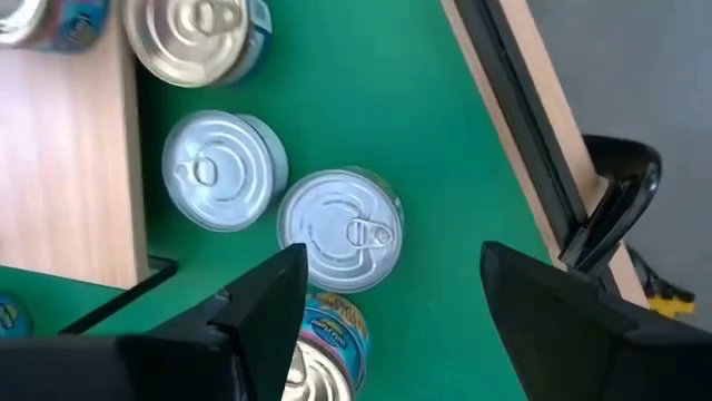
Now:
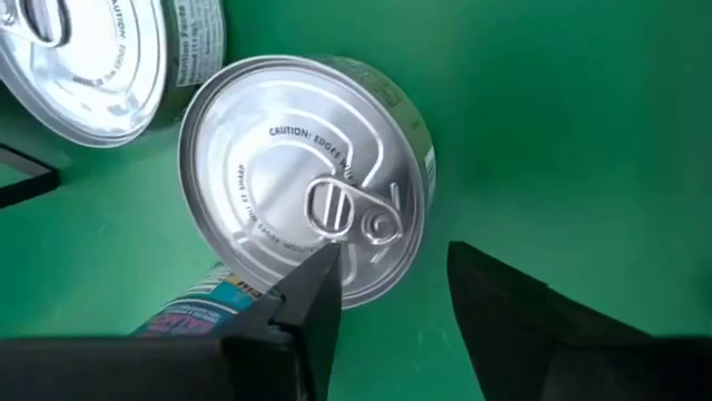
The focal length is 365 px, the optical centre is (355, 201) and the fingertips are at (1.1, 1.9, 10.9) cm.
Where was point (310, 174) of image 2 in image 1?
[345, 219]
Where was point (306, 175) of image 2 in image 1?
[343, 220]
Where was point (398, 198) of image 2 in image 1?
[387, 222]
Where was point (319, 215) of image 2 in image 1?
[352, 238]
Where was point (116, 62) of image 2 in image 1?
[241, 187]
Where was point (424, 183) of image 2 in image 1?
[398, 213]
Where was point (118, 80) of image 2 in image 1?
[243, 195]
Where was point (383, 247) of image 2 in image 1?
[385, 248]
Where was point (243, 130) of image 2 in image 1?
[310, 206]
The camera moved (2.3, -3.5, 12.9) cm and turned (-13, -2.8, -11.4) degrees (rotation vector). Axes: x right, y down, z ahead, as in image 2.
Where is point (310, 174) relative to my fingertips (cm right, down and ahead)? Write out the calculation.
Same point in image 1: (345, 219)
Lens distortion: small
With the camera's turn undone = (345, 219) rotated by (13, 2.8, 11.4) degrees = (368, 135)
Disparity in x = 368 − 310 = 58 px
Pixels from centre = 368 − 355 = 13 px
Depth = (focal length × move right − pixels from centre × move ahead) ÷ disparity = (365 × 2.3 − 13 × 12.9) ÷ 58 = (839.5 − 167.7) ÷ 58 = 671.8 ÷ 58 = 11.6 cm
Right of the camera = (x − centre x) × depth ÷ focal length = (310 − 355) × 11.6 ÷ 365 = -1.4 cm
Down from the camera = (y − centre y) × depth ÷ focal length = (174 − 201) × 11.6 ÷ 365 = -0.9 cm
From the fingertips = (right, down, depth) − fingertips = (-1.4, -0.9, 11.6) − (1.1, 1.9, 10.9) = (-2.5, -2.8, 0.7) cm
Would closing now pinch that exact spot? no
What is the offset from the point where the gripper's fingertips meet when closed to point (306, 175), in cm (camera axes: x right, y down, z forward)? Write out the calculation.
Same point in image 1: (343, 220)
Lens distortion: small
With the camera's turn undone = (343, 220) rotated by (13, 2.8, 11.4) degrees = (366, 136)
Disparity in x = 366 − 306 = 60 px
Pixels from centre = 366 − 355 = 11 px
Depth = (focal length × move right − pixels from centre × move ahead) ÷ disparity = (365 × 2.3 − 11 × 12.9) ÷ 60 = (839.5 − 141.9) ÷ 60 = 697.6 ÷ 60 = 11.6 cm
Right of the camera = (x − centre x) × depth ÷ focal length = (306 − 355) × 11.6 ÷ 365 = -1.6 cm
Down from the camera = (y − centre y) × depth ÷ focal length = (175 − 201) × 11.6 ÷ 365 = -0.8 cm
From the fingertips = (right, down, depth) − fingertips = (-1.6, -0.8, 11.6) − (1.1, 1.9, 10.9) = (-2.7, -2.7, 0.7) cm
Would closing now pinch that exact spot? no
